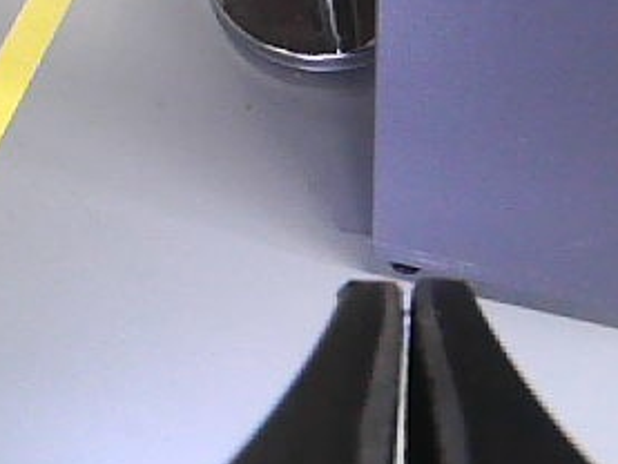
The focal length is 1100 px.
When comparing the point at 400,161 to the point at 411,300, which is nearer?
the point at 411,300

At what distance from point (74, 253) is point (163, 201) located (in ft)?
0.35

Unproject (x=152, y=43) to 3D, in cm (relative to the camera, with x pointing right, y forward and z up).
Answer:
(-19.0, 136.5, 23.1)

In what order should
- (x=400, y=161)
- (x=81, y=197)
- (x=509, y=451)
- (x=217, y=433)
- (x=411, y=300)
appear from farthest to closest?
(x=81, y=197) → (x=217, y=433) → (x=400, y=161) → (x=411, y=300) → (x=509, y=451)

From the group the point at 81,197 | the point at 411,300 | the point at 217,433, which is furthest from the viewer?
the point at 81,197

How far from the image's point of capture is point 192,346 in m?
1.18

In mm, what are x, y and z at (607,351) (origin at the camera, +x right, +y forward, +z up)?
(306, 1143, -122)

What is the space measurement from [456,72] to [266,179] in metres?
0.47

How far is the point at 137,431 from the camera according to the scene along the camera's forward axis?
3.735 ft

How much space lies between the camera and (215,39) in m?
1.36

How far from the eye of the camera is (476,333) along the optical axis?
10.5 cm

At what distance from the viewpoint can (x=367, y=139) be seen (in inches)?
50.44

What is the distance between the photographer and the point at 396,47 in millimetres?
823

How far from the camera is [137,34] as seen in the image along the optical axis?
1375mm

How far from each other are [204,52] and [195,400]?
43.4 cm

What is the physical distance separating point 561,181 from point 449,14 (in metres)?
0.23

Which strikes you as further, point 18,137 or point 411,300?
point 18,137

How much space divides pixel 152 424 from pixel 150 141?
334mm

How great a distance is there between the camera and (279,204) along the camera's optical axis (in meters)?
1.25

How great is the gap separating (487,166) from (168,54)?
55.2 centimetres

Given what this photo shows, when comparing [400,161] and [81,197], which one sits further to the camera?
[81,197]

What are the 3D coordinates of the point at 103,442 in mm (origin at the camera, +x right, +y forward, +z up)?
(-194, 1137, -199)

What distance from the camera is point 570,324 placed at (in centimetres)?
116.3
